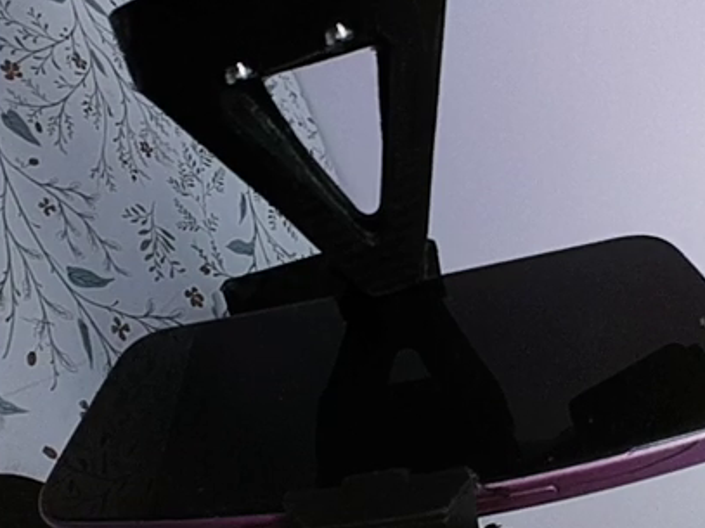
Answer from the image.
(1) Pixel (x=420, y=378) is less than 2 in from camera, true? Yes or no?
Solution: No.
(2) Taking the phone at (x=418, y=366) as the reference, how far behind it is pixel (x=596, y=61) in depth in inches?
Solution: 19.2 in.
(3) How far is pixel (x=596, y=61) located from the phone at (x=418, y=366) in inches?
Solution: 24.0 in.
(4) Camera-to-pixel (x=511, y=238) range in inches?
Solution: 25.2 in.
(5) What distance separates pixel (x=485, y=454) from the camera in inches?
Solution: 3.7 in.
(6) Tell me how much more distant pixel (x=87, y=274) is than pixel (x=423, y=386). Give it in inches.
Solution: 8.6 in.
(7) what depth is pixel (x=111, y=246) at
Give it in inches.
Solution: 14.1 in.
